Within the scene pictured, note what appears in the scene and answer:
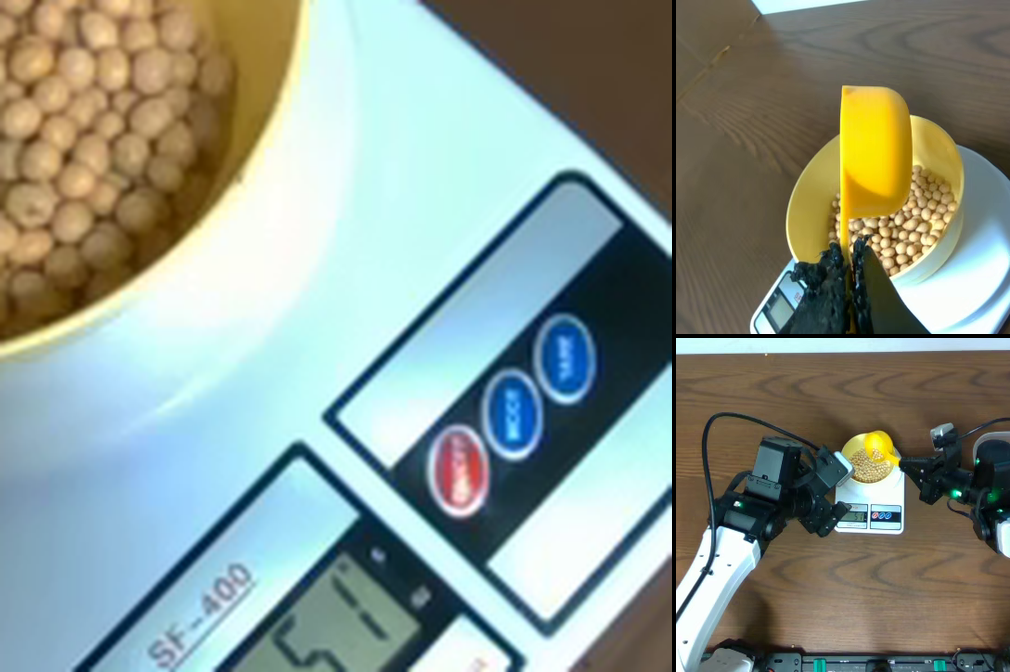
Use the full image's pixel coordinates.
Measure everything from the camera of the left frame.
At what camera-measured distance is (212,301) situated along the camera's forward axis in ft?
0.796

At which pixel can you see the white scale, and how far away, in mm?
(557, 231), 275 mm

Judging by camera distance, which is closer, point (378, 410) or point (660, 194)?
point (378, 410)

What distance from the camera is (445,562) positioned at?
256 mm

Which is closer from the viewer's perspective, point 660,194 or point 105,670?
point 105,670

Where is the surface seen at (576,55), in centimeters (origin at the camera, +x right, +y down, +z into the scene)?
(4.8, -5.7, 30.9)

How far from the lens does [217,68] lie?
249mm

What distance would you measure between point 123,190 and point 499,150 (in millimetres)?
74

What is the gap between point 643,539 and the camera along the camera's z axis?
26.5 centimetres

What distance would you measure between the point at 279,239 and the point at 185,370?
0.028m

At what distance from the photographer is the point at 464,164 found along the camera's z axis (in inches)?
10.86

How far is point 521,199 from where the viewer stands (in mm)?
275

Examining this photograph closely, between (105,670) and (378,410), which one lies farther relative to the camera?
(378,410)

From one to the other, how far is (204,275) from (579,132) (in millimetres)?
101

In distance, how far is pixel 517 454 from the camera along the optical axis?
264mm

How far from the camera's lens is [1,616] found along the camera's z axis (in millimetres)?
240

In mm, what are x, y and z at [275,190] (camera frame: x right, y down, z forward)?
(-11, -24, 251)
